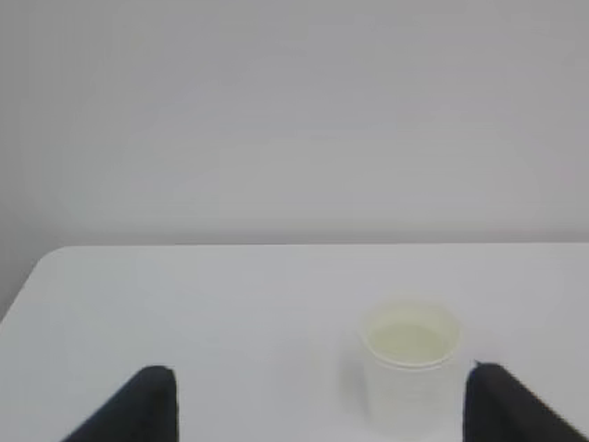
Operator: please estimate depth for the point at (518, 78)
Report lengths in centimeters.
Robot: I'd say 63.2 cm.
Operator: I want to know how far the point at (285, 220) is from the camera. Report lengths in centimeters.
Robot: Roughly 74.3 cm from the viewpoint.
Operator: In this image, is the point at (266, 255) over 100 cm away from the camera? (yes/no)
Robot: No.
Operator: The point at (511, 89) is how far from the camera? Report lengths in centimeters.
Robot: About 63.9 cm.
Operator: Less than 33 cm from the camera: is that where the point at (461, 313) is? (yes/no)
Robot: No.
